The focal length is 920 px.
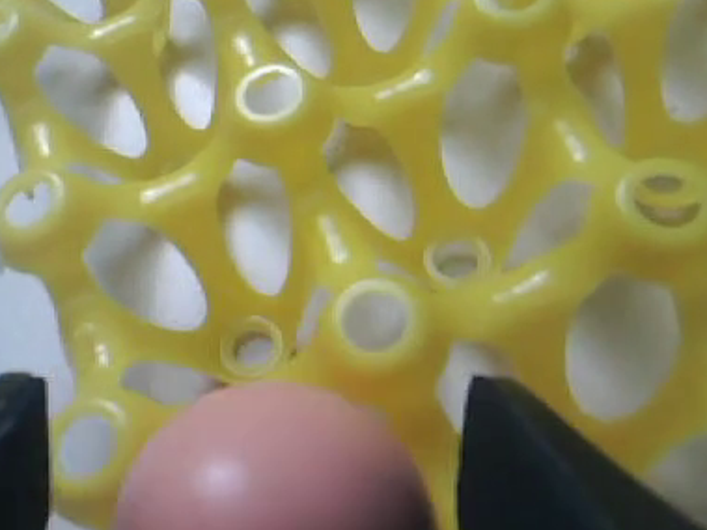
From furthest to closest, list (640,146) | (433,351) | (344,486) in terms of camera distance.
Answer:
(640,146)
(433,351)
(344,486)

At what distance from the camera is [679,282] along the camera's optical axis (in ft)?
0.482

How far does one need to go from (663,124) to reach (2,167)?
6.13 inches

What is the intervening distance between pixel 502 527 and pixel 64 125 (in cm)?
13.1

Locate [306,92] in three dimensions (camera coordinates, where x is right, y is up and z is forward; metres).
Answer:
(-0.008, 0.031, 0.165)

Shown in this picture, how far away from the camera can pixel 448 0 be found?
7.44 inches

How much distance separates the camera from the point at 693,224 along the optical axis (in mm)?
145

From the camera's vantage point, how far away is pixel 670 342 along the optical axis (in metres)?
0.189

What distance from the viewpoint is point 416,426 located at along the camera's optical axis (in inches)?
5.84

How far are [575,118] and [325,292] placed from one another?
55mm

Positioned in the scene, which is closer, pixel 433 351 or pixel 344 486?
pixel 344 486

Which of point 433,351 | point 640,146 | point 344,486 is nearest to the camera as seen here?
point 344,486

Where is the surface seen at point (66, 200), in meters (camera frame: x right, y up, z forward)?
(-0.053, 0.012, 0.165)

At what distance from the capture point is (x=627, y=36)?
7.20 inches

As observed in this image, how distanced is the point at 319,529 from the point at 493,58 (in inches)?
3.74

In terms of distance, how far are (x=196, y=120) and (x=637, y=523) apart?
164mm

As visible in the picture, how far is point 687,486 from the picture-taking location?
0.177 metres

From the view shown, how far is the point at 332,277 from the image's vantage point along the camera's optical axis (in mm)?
164

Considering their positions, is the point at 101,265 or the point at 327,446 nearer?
the point at 327,446

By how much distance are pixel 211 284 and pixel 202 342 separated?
13 mm

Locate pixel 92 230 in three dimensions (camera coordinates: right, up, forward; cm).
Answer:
(-4.9, 0.6, 16.8)

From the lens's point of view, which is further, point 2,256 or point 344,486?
point 2,256

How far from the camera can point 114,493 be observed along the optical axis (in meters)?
0.146
